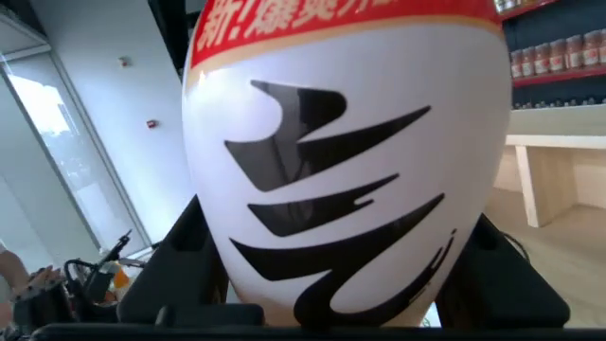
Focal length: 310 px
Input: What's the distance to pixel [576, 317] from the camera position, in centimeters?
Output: 35.9 cm.
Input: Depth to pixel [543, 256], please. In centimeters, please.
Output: I'd say 46.0 cm.
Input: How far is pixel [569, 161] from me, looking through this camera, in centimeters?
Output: Somewhere near 50.7 cm.
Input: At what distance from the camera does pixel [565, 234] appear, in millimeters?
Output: Depth: 485 mm.
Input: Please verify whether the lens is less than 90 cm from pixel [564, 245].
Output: Yes.
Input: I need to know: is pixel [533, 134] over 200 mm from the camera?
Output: Yes.
